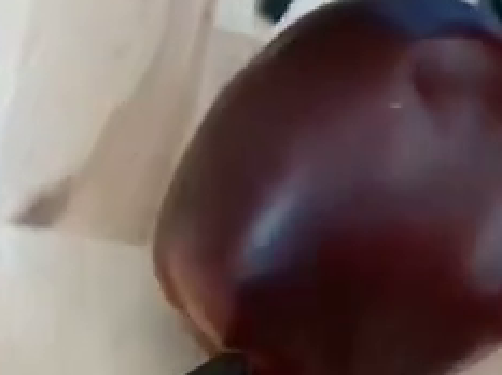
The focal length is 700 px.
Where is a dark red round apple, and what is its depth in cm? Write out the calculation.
Position in the image: (384, 218)
Opposite edges: (252, 61), (497, 343)
Apparent size = √((497 - 252)² + (343 - 61)²) = 374 px
True size ≈ 5.9 cm
Depth = focal length × true size / apparent size = 700 × 5.9 / 374 = 11.0 cm
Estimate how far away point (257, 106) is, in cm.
10.5
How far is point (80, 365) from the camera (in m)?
0.121
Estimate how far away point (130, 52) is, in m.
0.163
